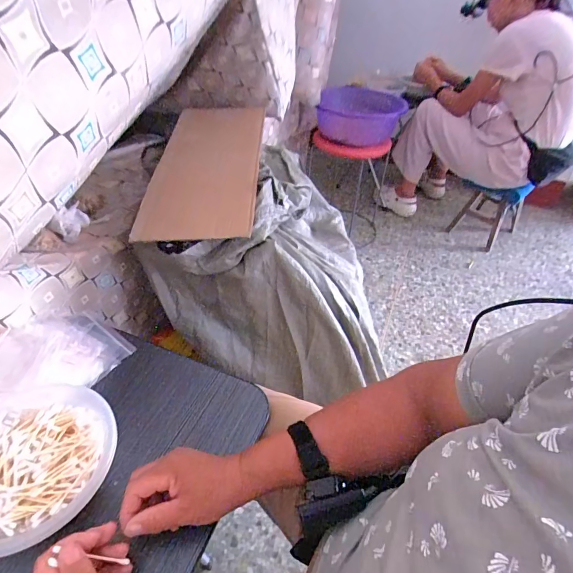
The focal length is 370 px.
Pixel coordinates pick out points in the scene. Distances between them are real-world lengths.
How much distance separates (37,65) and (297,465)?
45.6 cm

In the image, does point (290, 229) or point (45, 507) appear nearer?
point (45, 507)

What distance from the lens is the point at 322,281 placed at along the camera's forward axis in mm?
694

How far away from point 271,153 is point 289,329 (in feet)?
1.507

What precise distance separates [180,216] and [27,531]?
486mm

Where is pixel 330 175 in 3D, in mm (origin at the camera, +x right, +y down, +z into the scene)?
(259, -652, 2155)

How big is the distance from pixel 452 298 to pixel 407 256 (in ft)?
0.979

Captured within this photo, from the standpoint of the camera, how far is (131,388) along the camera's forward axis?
0.532 meters

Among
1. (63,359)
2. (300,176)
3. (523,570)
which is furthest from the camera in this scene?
(300,176)

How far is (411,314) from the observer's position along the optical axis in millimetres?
1351

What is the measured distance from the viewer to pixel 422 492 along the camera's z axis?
0.843ft

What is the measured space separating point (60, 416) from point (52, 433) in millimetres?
21

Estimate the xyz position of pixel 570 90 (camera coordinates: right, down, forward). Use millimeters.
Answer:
(937, -647, 1210)

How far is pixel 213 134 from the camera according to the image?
748 millimetres

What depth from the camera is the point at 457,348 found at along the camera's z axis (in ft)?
4.076

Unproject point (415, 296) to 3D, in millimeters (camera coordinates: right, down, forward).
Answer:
(501, 40, 1423)

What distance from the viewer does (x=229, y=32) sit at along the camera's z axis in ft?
2.490

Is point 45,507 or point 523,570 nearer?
point 523,570

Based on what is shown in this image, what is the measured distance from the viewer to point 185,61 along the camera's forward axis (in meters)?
0.803

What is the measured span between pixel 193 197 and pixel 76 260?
23.2 centimetres

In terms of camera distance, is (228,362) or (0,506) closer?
(0,506)

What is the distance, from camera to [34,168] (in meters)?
0.356

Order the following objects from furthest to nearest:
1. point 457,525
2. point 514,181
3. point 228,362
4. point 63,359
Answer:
point 514,181 → point 228,362 → point 63,359 → point 457,525
